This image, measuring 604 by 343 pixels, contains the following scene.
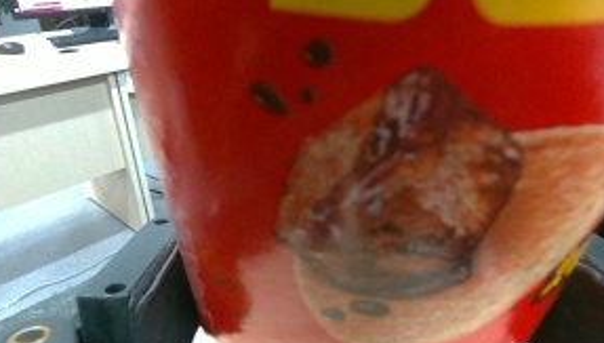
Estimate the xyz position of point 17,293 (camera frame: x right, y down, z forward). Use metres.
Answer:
(-1.001, 0.432, 1.611)

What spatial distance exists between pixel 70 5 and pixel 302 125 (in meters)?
2.07

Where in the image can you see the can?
(398, 179)

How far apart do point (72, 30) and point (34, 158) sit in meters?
0.57

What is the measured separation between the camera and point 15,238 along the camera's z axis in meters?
1.93

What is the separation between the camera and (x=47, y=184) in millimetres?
1546

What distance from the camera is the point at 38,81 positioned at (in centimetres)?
142.7

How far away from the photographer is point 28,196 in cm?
151.6

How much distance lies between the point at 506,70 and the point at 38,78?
163.0 cm

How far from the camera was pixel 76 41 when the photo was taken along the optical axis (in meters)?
1.66

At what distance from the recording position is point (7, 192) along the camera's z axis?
4.817 feet

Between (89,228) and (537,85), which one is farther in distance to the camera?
(89,228)

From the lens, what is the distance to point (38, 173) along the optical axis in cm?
151.8

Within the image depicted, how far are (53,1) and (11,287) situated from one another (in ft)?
3.49

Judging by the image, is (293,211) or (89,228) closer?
(293,211)

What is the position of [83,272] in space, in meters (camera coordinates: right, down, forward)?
(-0.819, 0.381, 1.715)

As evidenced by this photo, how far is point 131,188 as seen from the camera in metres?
1.79

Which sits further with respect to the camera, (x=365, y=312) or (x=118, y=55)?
(x=118, y=55)
